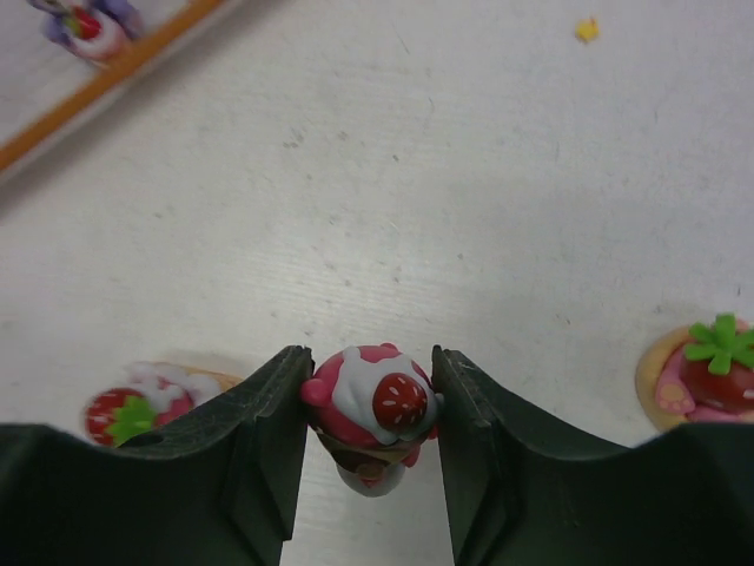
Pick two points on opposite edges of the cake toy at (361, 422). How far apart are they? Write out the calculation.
Physical size: about 3.4 cm
Edge pixels: (326, 448), (426, 376)
Size in pixels = sqrt((426 - 326)^2 + (448 - 376)^2) = 123 px
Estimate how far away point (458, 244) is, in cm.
23.0
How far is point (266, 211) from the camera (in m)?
0.242
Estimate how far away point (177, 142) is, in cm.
25.4
